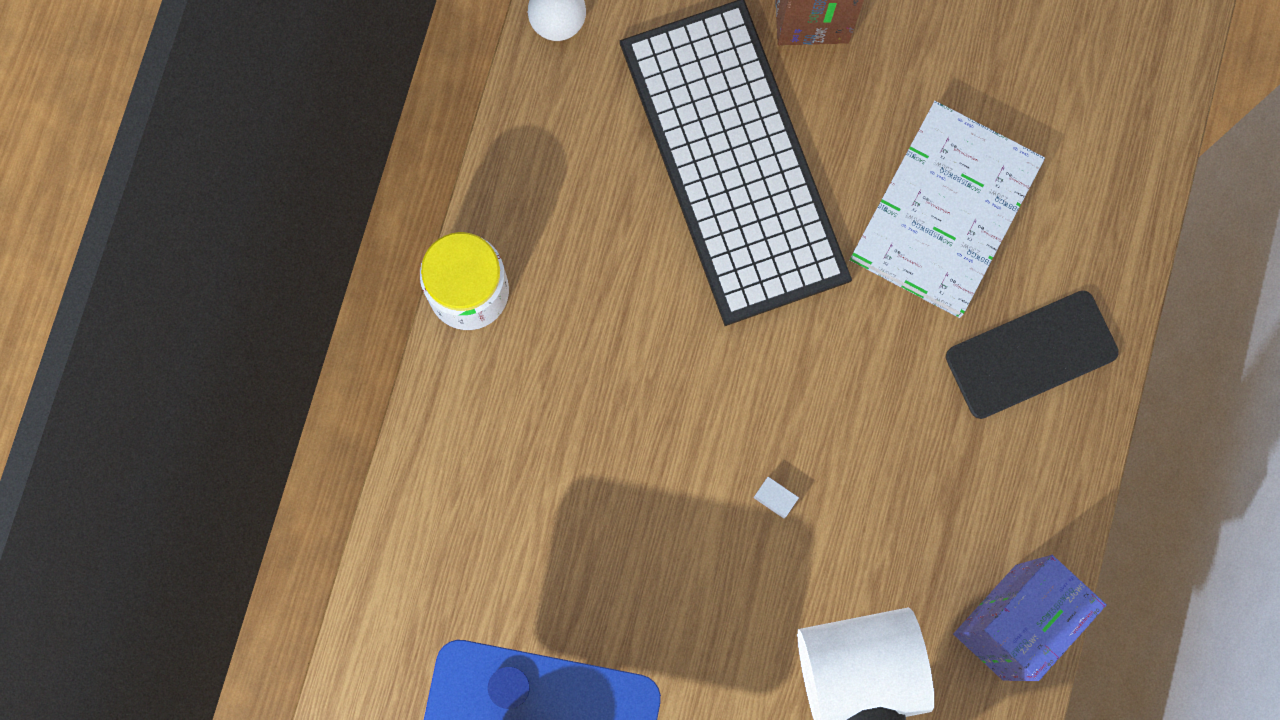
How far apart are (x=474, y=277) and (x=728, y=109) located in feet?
1.028

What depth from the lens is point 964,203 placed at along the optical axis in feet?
5.975

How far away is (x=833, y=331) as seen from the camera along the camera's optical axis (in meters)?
1.822

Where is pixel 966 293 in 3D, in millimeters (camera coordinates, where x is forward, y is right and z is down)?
(1807, 312, -63)

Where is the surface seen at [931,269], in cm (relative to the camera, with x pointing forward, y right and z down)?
(181.0, 27.9, -8.7)

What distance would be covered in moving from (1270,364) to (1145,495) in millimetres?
385

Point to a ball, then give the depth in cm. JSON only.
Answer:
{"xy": [556, 17], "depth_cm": 181.7}

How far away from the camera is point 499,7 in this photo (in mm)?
2561

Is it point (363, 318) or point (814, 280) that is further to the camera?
point (363, 318)

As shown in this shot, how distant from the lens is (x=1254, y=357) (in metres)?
1.928

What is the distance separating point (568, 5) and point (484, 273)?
0.938 ft

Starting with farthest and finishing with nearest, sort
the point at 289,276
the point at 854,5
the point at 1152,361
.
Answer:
the point at 1152,361 → the point at 289,276 → the point at 854,5

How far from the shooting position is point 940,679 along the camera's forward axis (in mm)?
1769

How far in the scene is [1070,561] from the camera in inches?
70.38

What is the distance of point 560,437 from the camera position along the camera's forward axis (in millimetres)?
1803

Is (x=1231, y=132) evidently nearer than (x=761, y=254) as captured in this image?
No

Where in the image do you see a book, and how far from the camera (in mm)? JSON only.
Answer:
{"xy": [947, 209], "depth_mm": 1820}

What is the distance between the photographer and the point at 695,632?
1.774 meters

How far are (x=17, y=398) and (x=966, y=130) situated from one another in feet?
4.340
